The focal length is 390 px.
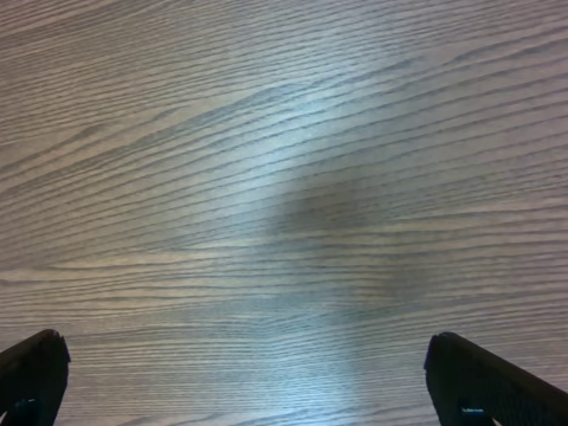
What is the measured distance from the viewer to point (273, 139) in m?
0.315

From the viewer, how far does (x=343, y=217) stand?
32.1 cm

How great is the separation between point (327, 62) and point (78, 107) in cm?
21.8

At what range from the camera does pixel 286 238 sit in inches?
12.88

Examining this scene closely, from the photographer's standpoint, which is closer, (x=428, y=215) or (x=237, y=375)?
(x=428, y=215)

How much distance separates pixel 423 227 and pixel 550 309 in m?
0.117

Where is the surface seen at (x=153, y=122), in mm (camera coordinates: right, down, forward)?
(-113, -78, 321)

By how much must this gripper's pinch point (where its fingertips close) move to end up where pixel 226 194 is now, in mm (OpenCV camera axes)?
(-40, -50, 231)

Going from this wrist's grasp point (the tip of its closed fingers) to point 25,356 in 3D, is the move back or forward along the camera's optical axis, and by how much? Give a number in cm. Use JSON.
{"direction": "back", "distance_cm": 2.1}

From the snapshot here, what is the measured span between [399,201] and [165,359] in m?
0.254

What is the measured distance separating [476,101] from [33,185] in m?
0.384

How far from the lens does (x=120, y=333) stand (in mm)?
354

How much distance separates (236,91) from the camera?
31.2 cm

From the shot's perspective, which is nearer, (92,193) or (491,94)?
(491,94)

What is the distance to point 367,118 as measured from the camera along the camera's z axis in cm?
30.8

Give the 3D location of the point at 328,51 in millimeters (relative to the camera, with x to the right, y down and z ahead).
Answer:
(34, -126, 302)

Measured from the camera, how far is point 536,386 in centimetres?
7.0

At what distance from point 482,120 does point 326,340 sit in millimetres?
215

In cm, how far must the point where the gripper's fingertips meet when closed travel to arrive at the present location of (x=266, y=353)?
26.6

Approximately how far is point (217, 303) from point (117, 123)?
0.182 m

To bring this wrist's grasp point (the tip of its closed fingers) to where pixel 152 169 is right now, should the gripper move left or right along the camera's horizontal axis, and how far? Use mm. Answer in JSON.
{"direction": "left", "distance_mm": 106}

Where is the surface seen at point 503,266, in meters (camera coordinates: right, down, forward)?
(0.171, 0.042, 0.317)

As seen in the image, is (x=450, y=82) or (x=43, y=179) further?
(x=43, y=179)

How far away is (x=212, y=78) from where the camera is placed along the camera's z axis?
312 mm

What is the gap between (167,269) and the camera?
1.116 feet
